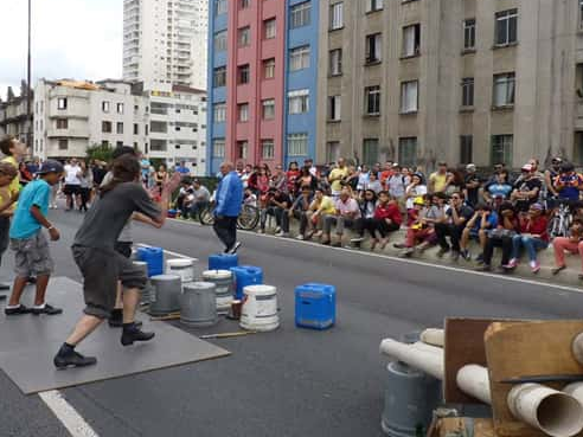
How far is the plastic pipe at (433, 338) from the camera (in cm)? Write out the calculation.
Edges: (419, 337), (444, 337)
Actual size ≈ 17.1 cm
Apparent size = 444 - 419 = 25 px
Focal length ≈ 660 px
Distance = focal length * actual size / apparent size = 660 * 17.1 / 25 = 451.4 cm
